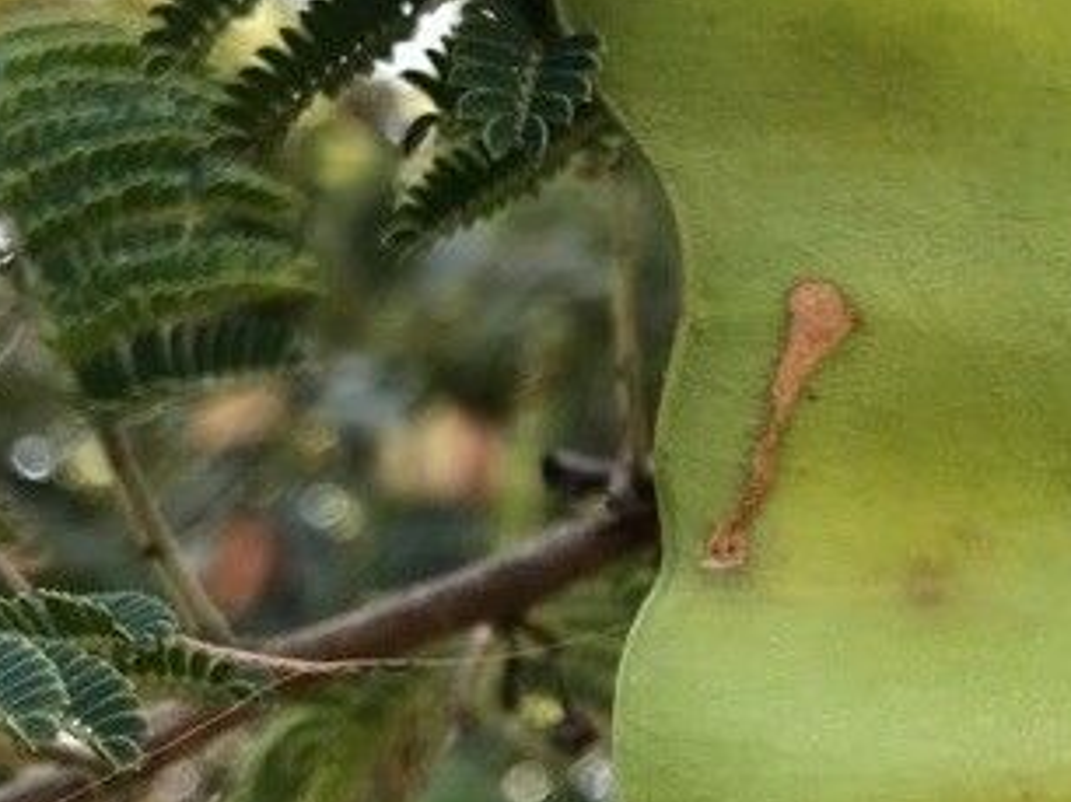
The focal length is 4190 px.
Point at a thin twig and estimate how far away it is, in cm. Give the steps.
Position in the image: (155, 534)
Endpoints: (96, 418), (215, 639)
Size in pixels = sqrt((215 - 96)^2 + (639 - 418)^2) = 251 px
Physical size ≈ 3.0 cm
Distance from the camera = focal length * physical size / size in pixels = 4190 * 3.0 / 251 = 50.1 cm
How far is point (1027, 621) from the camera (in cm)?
37.8
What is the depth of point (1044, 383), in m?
0.390
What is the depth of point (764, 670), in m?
0.372
